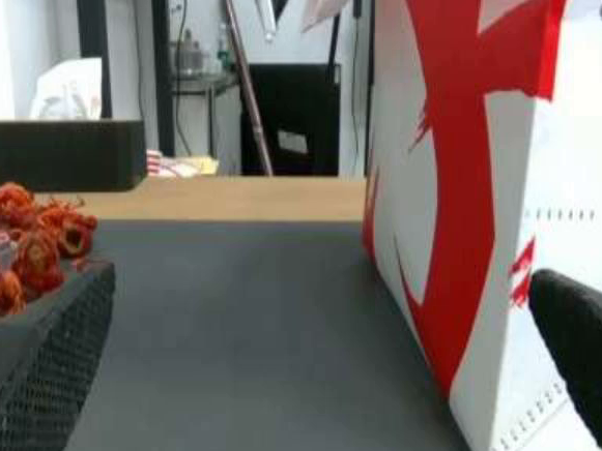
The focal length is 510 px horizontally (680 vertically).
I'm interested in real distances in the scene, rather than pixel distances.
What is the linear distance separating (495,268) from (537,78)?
0.062 metres

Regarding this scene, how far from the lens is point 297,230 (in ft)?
1.870

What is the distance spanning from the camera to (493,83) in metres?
0.225

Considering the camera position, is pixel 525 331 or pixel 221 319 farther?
pixel 221 319

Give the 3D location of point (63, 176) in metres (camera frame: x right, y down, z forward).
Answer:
(-0.350, -0.055, 0.726)

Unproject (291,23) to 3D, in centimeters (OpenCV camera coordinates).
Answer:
(-5.3, -81.4, 273.3)

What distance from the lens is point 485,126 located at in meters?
0.232

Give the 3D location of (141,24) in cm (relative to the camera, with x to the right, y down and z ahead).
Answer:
(-41.7, -39.4, 130.8)

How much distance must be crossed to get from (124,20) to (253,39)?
5.244 feet

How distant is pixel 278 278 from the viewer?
44.9 cm

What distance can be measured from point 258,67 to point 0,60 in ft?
6.658

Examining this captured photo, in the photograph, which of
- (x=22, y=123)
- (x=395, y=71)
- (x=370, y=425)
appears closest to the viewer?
(x=370, y=425)

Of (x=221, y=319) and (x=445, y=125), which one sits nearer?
(x=445, y=125)

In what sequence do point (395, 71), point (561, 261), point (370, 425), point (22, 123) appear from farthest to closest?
point (22, 123)
point (395, 71)
point (370, 425)
point (561, 261)

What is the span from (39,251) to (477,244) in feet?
1.208

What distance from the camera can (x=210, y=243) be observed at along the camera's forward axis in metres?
0.534

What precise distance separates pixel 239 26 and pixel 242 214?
226.3 centimetres

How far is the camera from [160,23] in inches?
53.79

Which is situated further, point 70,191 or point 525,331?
point 70,191

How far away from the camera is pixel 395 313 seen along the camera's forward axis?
38.6 centimetres

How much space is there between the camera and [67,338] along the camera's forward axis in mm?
93

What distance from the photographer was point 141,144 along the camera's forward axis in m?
0.806

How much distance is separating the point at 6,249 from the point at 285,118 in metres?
2.393
